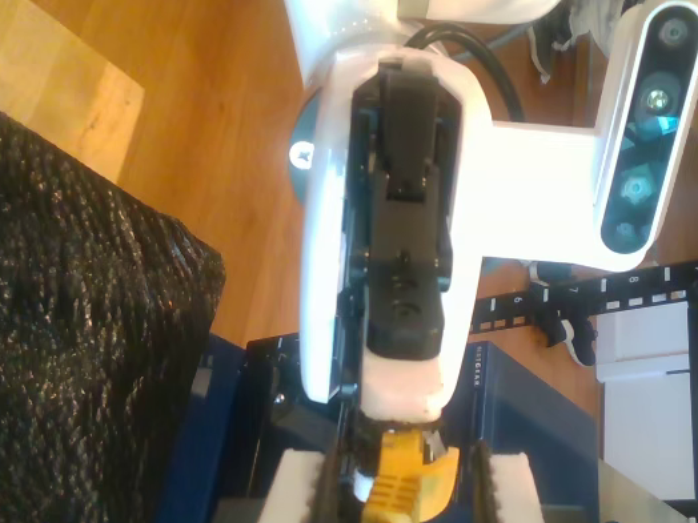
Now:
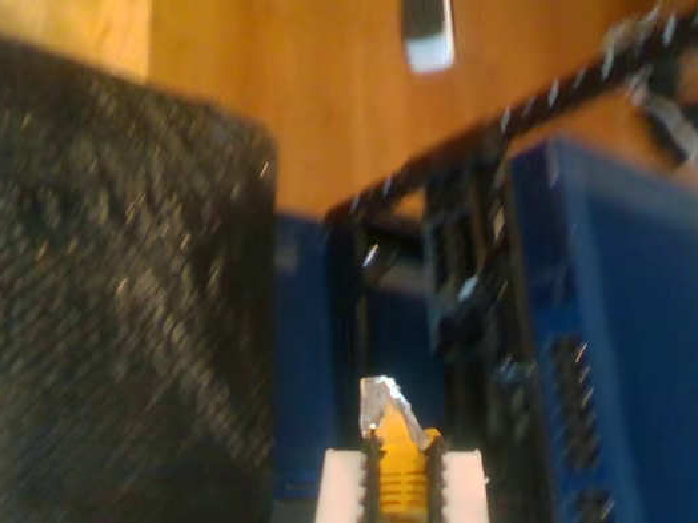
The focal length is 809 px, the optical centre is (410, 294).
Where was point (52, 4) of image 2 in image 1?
[46, 93]
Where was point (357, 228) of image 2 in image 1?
[276, 366]
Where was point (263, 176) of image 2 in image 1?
[204, 307]
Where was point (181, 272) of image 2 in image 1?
[105, 383]
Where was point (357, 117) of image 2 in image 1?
[273, 230]
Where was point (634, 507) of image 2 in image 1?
out of view
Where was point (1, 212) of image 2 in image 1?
out of view
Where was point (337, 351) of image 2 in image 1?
[224, 484]
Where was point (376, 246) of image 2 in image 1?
[287, 390]
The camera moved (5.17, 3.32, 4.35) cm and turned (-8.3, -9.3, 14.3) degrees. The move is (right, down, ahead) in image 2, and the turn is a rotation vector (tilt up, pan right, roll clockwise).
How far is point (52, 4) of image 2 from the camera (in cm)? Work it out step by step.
Same point in image 1: (46, 93)
Lens distortion: small
Corrected for the turn = (46, 93) rotated by (8.3, 9.3, -14.3) degrees = (132, 61)
Parallax in x = 132 − 52 = 80 px
Pixels from centre = 132 − 410 = -278 px
Depth = (focal length × move right − pixels from centre × move ahead) ÷ parallax = (809 × 5.17 − (-278) × 4.35) ÷ 80 = (4182.53 − (-1209.3)) ÷ 80 = 5391.83 ÷ 80 = 67.4 cm
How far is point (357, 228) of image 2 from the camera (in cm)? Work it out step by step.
Same point in image 1: (276, 366)
Lens distortion: small
Corrected for the turn = (276, 366) rotated by (8.3, 9.3, -14.3) degrees = (415, 264)
Parallax in x = 415 − 357 = 58 px
Pixels from centre = 415 − 410 = 5 px
Depth = (focal length × move right − pixels from centre × move ahead) ÷ parallax = (809 × 5.17 − 5 × 4.35) ÷ 58 = (4182.53 − 21.75) ÷ 58 = 4160.78 ÷ 58 = 71.7 cm
